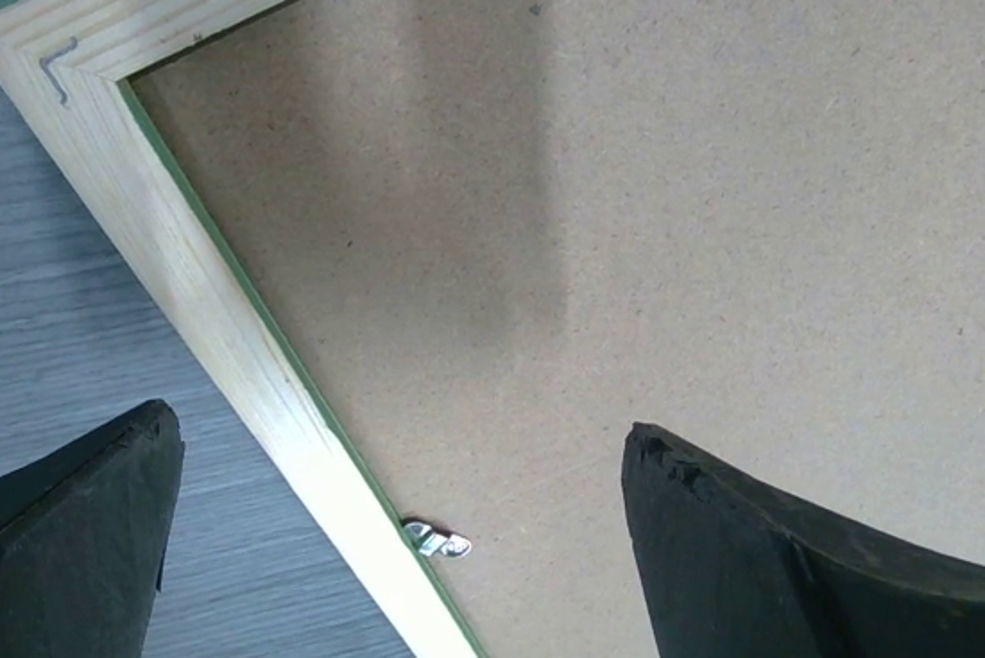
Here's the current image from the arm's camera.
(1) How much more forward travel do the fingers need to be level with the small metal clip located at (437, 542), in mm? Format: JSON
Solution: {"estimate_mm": 14}
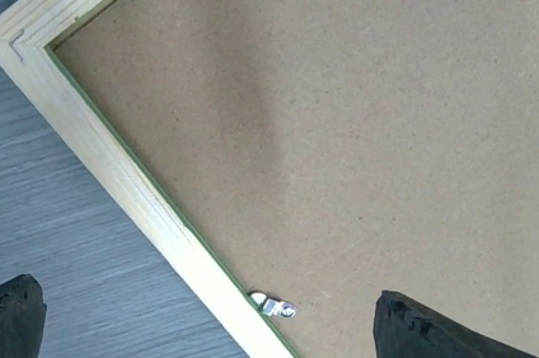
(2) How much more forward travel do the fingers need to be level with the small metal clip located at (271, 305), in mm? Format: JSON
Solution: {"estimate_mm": 52}
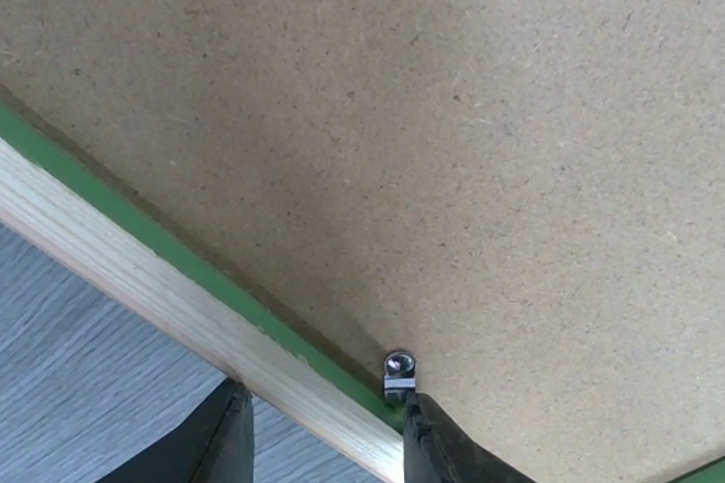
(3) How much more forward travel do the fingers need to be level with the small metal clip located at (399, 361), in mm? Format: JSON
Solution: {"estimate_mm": 9}
